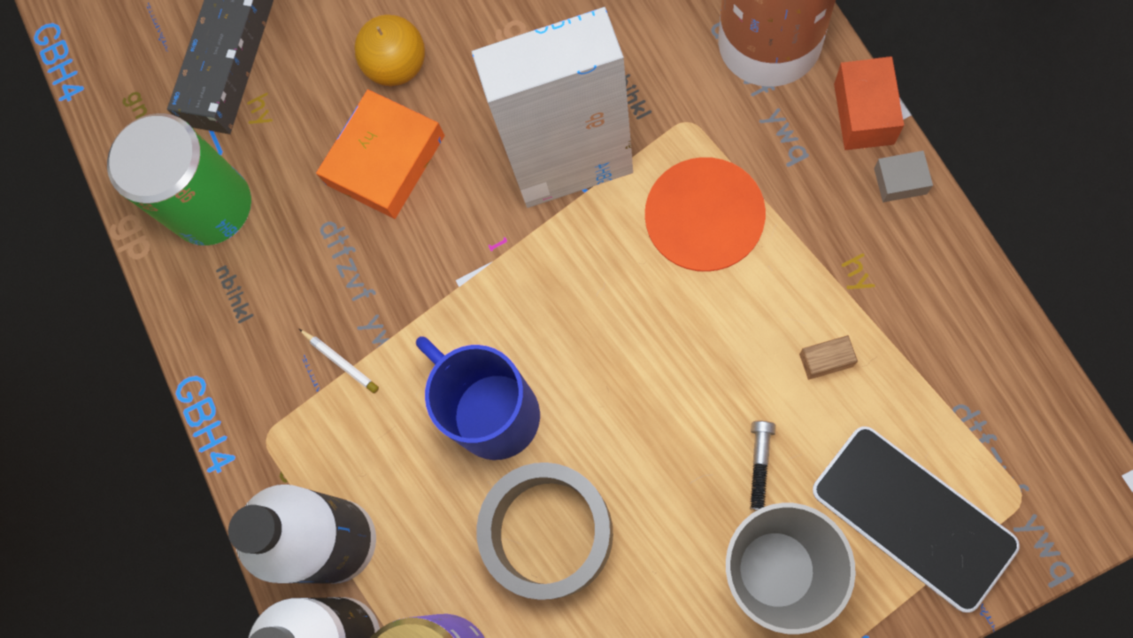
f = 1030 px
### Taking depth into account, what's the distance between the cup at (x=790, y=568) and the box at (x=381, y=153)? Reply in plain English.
I get 0.465 metres.

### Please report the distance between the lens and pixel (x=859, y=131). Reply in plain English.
Roughly 0.816 metres from the viewpoint.

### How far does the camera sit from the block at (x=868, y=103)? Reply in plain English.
Looks like 0.820 metres.

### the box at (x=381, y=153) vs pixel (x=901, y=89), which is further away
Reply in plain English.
Probably pixel (x=901, y=89).

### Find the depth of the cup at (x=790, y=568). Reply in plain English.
Its depth is about 0.765 metres.

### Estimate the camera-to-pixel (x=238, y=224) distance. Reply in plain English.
0.874 metres.

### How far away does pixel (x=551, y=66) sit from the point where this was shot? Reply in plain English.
Close to 0.674 metres.

